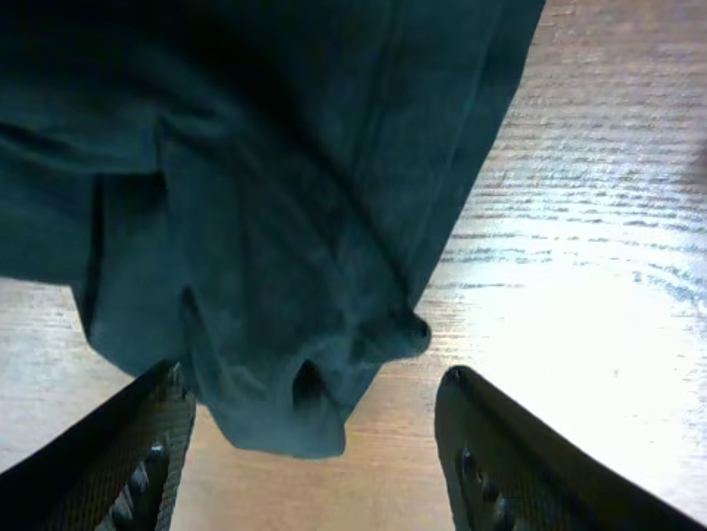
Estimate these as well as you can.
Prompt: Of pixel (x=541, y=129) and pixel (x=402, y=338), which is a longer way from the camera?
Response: Pixel (x=402, y=338).

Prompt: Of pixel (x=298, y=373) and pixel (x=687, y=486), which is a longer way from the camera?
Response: Pixel (x=687, y=486).

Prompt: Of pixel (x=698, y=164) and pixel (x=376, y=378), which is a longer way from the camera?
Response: Pixel (x=376, y=378).

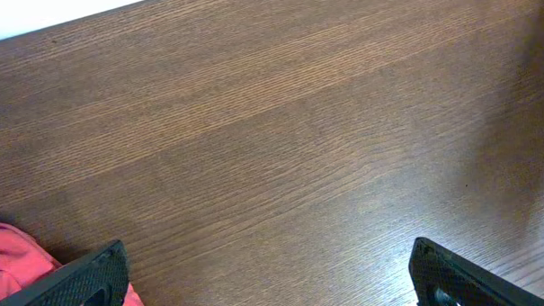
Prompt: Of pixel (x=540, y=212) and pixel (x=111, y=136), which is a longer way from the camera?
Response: Pixel (x=540, y=212).

